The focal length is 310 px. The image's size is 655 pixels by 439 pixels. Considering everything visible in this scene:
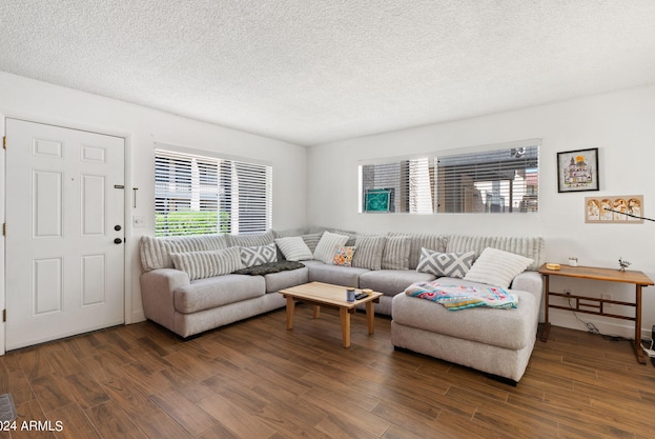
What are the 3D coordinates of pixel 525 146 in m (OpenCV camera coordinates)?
(2.31, -0.85, 3.68)

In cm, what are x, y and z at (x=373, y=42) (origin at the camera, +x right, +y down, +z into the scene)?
(33, -127, 225)

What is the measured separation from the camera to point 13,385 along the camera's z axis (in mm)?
2162

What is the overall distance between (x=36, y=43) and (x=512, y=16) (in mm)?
3283

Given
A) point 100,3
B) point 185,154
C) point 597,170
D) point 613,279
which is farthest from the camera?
point 185,154

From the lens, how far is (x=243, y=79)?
2.85 m

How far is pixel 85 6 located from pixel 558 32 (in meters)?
3.02

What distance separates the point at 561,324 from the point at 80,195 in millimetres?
5235

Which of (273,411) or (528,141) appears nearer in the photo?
(273,411)

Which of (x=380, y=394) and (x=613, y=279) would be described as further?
(x=613, y=279)

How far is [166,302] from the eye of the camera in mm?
3097

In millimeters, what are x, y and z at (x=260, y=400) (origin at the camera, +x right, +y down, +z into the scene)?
(-437, 1174, 2010)

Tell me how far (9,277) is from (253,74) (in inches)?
110

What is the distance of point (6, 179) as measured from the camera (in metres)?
2.68

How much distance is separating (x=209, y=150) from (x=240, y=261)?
63.4 inches

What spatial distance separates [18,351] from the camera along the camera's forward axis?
2.71 metres

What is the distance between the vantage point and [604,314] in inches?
112

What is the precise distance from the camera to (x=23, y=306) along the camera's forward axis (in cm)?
278

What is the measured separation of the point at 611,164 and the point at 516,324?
233cm

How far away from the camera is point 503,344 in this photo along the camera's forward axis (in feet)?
7.15

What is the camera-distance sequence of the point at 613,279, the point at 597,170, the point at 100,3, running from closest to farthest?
the point at 100,3 < the point at 613,279 < the point at 597,170

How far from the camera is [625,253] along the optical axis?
3154 mm

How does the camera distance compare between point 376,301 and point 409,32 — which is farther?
point 376,301
